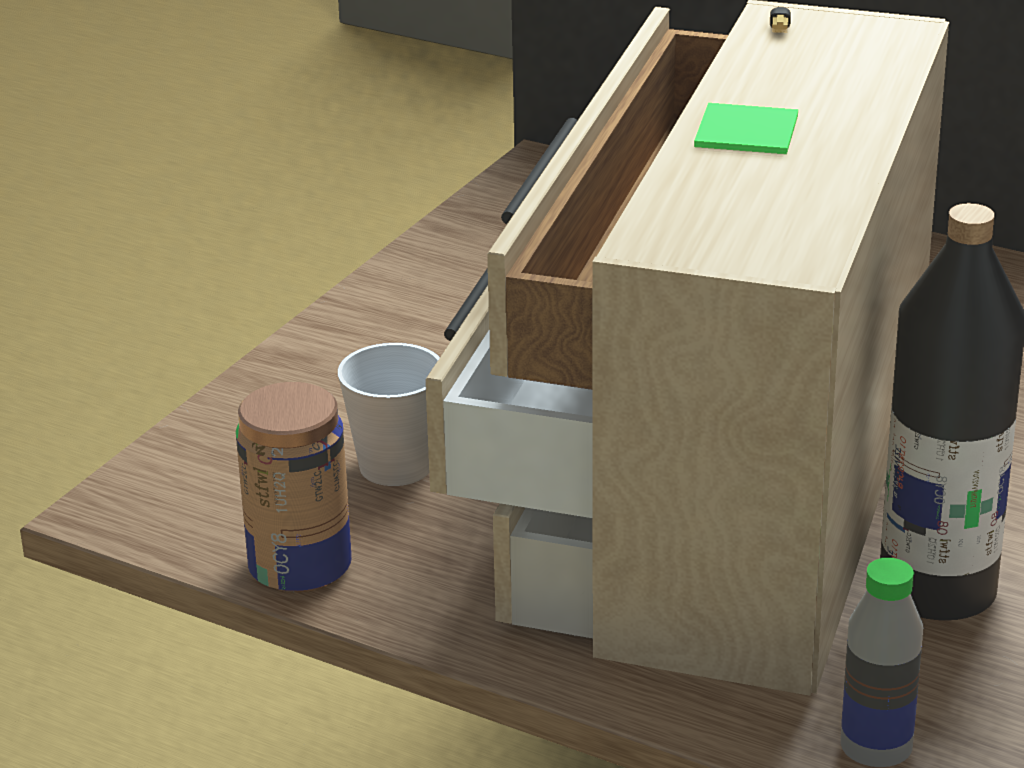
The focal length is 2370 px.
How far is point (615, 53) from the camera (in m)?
2.345
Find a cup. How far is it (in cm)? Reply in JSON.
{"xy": [388, 410], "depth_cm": 184.9}
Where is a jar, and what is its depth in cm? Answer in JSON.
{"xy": [293, 486], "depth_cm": 172.0}
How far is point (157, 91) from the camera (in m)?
4.183
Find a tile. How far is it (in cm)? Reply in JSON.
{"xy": [746, 128], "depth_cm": 169.4}
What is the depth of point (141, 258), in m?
3.643
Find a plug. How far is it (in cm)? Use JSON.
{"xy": [780, 19], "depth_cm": 184.7}
